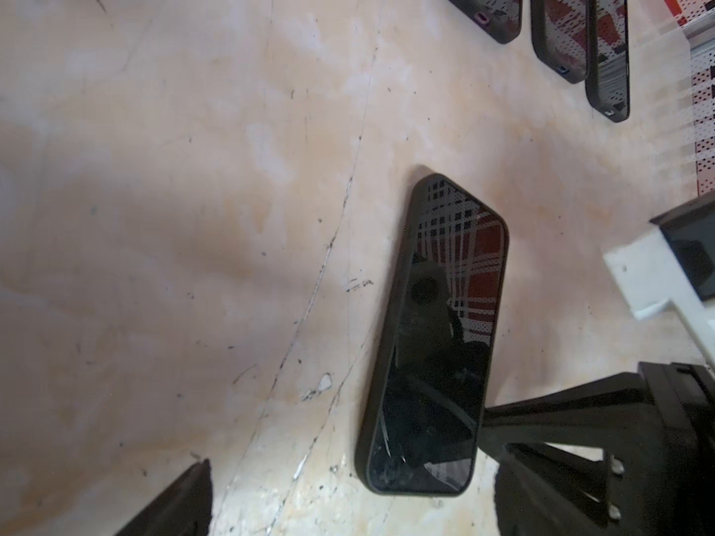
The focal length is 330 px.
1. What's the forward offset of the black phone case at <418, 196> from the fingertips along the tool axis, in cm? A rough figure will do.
12 centimetres
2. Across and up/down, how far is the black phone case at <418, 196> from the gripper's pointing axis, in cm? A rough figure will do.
4 centimetres to the right, 5 centimetres up
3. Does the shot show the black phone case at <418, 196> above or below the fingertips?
above
